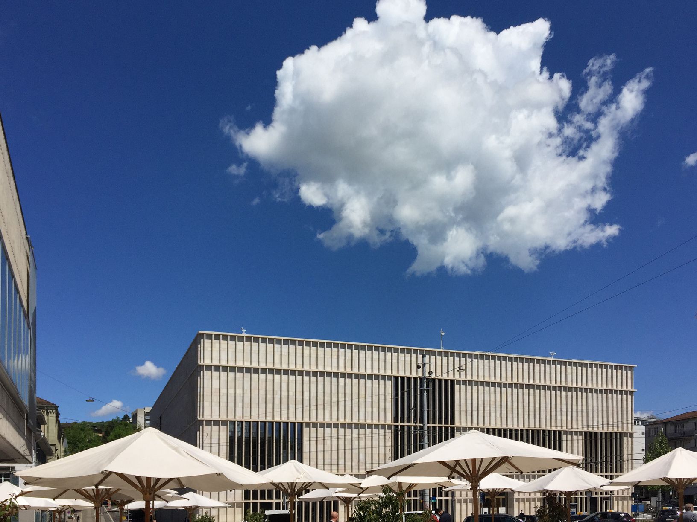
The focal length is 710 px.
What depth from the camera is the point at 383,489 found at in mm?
16641

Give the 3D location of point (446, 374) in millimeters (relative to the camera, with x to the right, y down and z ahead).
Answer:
(6919, 8039, 50344)

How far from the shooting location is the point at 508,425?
51.1m

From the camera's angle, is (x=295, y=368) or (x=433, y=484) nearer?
(x=433, y=484)

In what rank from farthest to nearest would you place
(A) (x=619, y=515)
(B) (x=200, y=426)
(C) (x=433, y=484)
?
(B) (x=200, y=426), (A) (x=619, y=515), (C) (x=433, y=484)

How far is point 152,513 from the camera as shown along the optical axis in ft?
64.5

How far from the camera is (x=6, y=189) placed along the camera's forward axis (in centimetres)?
1706

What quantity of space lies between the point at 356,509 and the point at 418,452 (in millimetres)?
4989

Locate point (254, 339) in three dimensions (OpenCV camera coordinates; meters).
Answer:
(-6.02, 5.01, 45.38)

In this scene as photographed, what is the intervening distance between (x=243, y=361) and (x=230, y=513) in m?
9.05

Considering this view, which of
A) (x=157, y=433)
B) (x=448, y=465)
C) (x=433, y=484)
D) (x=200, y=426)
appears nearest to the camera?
(x=157, y=433)

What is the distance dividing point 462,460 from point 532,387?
4293 cm

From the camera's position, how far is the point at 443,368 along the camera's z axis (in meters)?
50.4

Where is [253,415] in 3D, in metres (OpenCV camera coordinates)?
(-5.98, 9.67, 44.47)

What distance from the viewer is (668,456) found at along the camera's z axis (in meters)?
14.4

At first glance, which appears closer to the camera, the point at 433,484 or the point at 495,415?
the point at 433,484

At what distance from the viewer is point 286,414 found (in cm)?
4538

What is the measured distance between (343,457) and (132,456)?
3866 cm

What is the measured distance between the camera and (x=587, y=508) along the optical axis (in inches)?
2048

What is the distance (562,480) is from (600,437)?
37.3m

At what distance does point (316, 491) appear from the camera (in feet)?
82.7

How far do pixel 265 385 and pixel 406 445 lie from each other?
1071 centimetres

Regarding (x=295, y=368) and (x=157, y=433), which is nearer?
(x=157, y=433)
